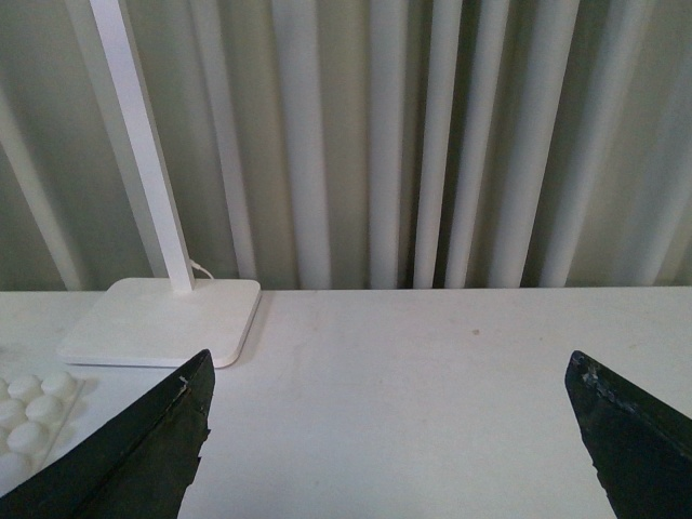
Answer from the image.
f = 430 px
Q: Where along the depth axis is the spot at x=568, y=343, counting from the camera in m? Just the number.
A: 0.493
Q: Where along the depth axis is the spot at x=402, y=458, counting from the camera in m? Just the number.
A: 0.368
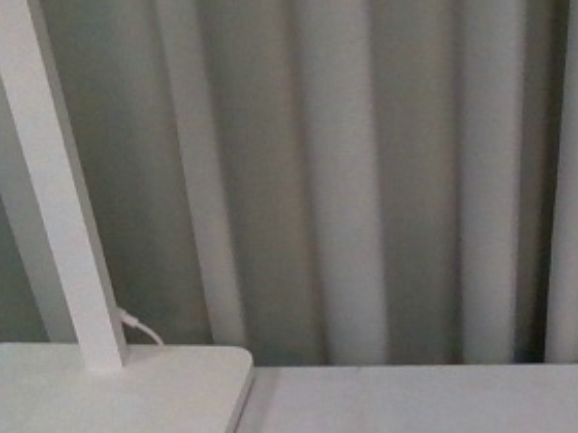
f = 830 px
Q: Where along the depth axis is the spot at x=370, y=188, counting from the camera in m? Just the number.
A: 0.576
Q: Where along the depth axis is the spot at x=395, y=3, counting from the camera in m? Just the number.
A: 0.541
